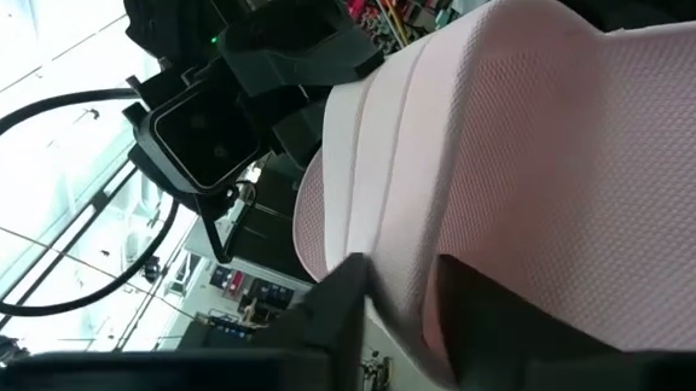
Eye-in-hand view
From where this photo was taken, how far away is the surface at (578, 135)?
Answer:
Roughly 0.134 m
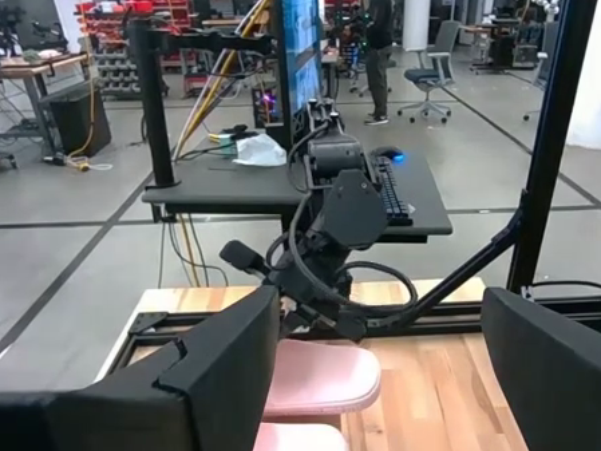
From where this photo was taken, how far away is the surface at (333, 258)?
Answer:
Roughly 0.439 m
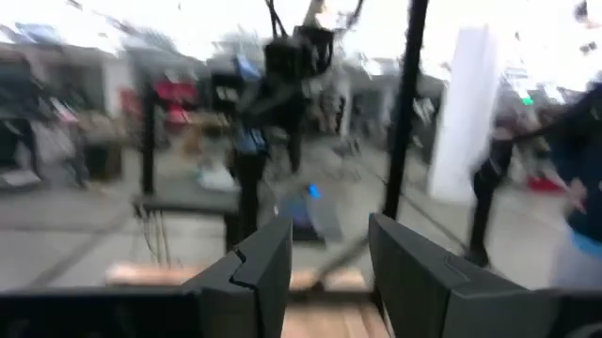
From where this photo was taken, how far away is the surface at (232, 213)?
Answer:
Roughly 1.039 m
